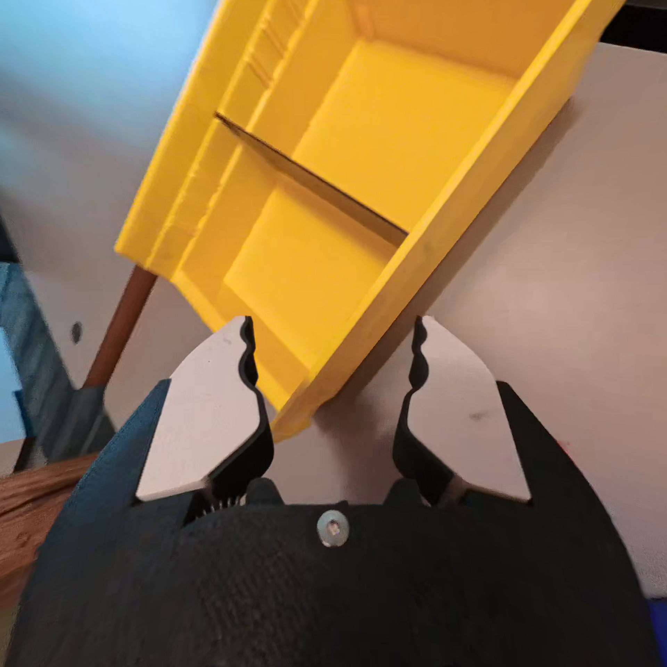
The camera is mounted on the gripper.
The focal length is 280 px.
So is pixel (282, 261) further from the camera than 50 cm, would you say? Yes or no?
no
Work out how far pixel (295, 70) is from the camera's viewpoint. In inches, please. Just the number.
9.2
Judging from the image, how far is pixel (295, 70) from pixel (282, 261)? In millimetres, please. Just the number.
155
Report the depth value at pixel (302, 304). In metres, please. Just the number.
0.267
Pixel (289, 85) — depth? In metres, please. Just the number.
0.237
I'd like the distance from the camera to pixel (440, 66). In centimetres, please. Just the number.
21.5
